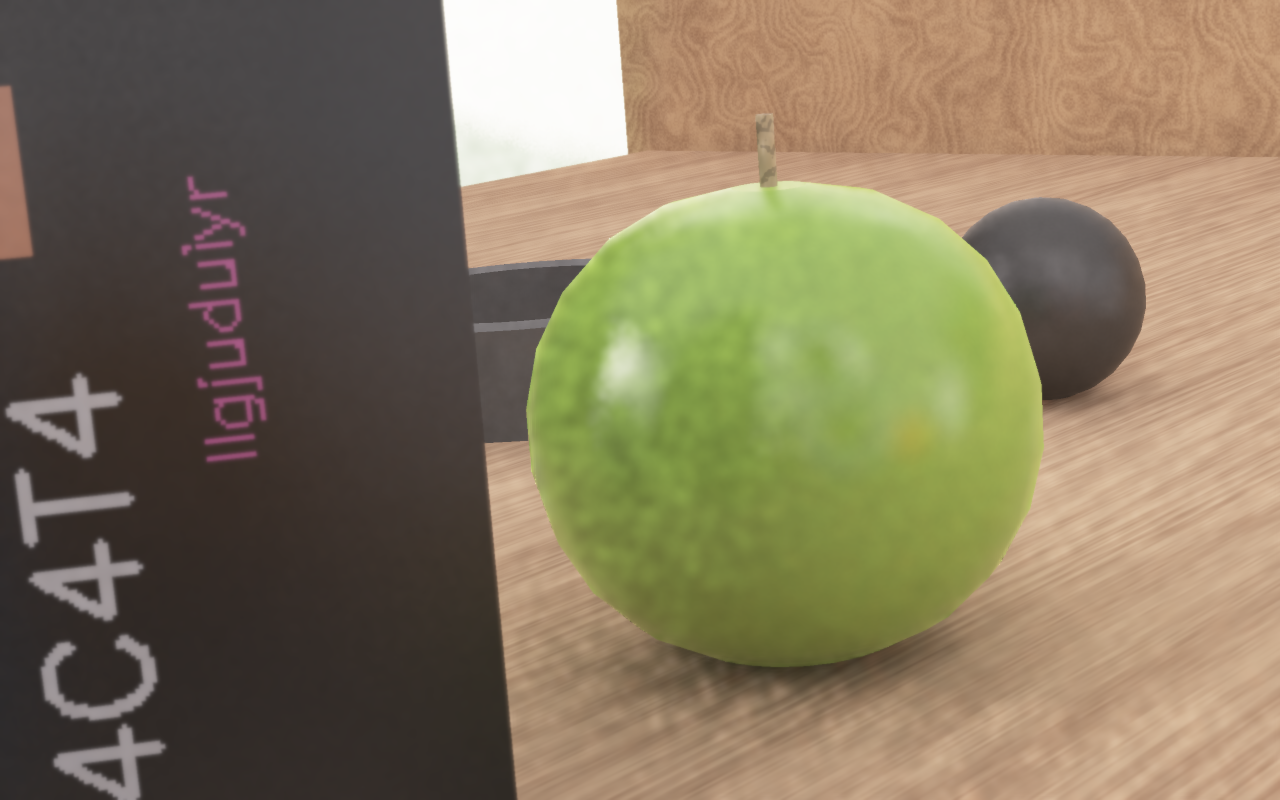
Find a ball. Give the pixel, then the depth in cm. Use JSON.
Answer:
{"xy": [1066, 287], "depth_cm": 46.2}

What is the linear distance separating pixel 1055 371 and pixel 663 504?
18.9 centimetres

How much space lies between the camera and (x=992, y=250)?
0.468m

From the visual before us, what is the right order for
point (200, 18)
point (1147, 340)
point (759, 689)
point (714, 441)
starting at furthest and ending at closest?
point (1147, 340), point (759, 689), point (714, 441), point (200, 18)

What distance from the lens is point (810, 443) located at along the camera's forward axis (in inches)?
11.54

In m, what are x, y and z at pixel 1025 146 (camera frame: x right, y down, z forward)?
(0.157, -0.103, 0.931)

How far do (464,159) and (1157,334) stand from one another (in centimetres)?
267.9

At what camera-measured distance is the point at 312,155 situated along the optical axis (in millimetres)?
162

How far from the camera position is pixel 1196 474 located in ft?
1.365

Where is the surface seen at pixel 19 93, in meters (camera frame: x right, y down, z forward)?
(-0.043, -0.021, 0.158)

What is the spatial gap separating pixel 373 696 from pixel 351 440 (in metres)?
0.020

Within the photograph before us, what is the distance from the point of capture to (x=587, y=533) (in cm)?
31.2

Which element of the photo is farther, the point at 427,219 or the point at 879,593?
the point at 879,593

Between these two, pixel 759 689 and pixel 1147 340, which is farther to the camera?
pixel 1147 340

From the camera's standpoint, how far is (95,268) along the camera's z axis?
0.529 feet

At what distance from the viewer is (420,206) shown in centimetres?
16.5

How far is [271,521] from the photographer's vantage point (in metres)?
0.167
